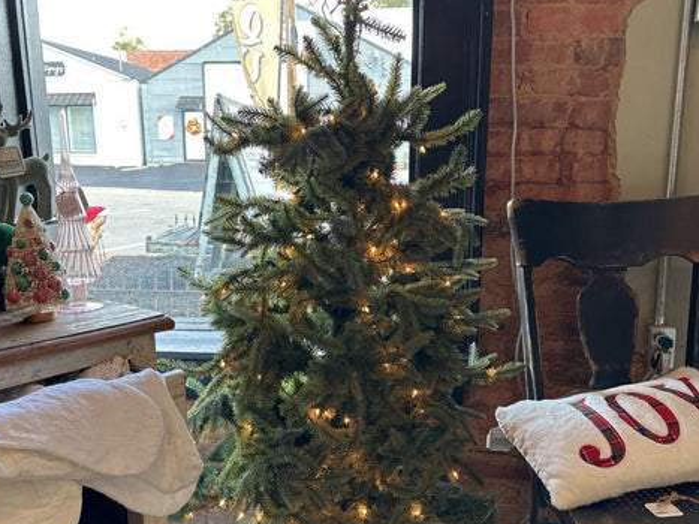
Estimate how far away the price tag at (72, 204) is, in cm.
148.6
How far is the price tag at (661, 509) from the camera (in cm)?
139.5
